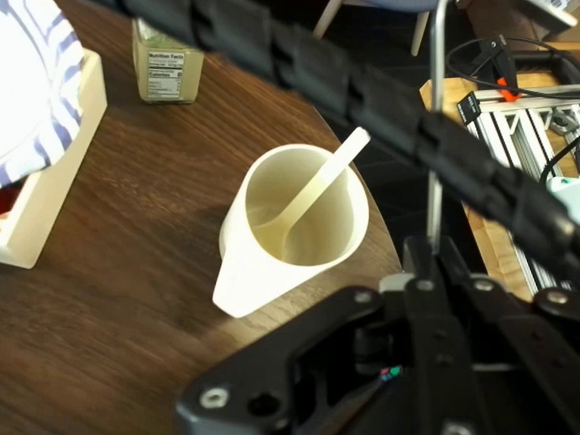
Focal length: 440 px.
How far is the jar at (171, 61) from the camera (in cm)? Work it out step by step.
Actual size ≈ 4.7 cm
Edges: (133, 61), (203, 61)
Size in the image = 203 − 133 = 70 px
Depth = focal length × actual size ÷ size in the image = 440 × 4.7 ÷ 70 = 29.5 cm
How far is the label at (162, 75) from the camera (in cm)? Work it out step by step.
Actual size ≈ 2.3 cm
Edges: (148, 75), (182, 75)
Size in the image = 182 − 148 = 34 px
Depth = focal length × actual size ÷ size in the image = 440 × 2.3 ÷ 34 = 29.8 cm
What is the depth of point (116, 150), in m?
0.331
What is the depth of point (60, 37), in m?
0.249
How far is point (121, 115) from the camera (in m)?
0.341
